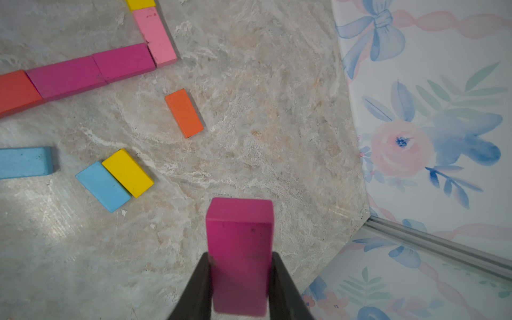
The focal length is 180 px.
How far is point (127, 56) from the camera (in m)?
0.218
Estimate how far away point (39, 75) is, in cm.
18.5
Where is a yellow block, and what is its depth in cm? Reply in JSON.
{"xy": [121, 166], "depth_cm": 22.8}
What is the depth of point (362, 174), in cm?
50.7
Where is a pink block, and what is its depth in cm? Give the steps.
Location: (239, 219)
Opposite edges: (209, 255), (271, 258)
Span in the image = √((271 - 209)² + (258 - 255)²) = 62 px
True span ≈ 2.7 cm
Depth = focal length × true span / span in the image = 180 × 2.7 / 62 = 7.8 cm
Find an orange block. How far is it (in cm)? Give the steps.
Location: (178, 101)
Opposite edges: (175, 118), (193, 108)
Span in the image = √((193 - 175)² + (118 - 108)²) = 21 px
True span ≈ 2.9 cm
Depth = focal length × true span / span in the image = 180 × 2.9 / 21 = 24.9 cm
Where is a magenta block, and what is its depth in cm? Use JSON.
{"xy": [125, 62], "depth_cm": 21.8}
